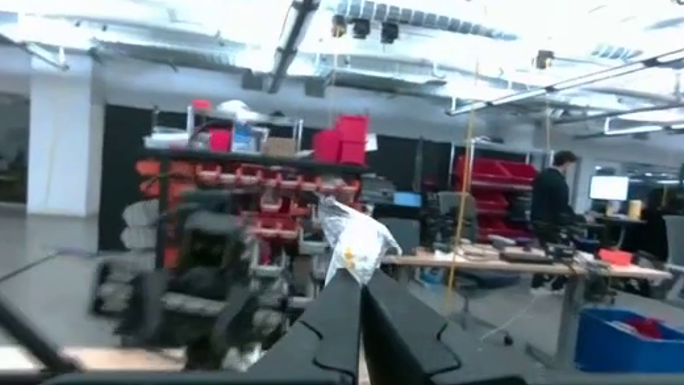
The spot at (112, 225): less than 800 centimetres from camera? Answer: yes
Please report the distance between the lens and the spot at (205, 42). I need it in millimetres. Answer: 4545
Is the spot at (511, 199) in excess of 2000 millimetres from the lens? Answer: yes
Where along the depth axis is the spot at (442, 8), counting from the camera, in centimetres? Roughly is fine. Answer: 419
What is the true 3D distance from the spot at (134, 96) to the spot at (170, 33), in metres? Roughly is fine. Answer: 0.87
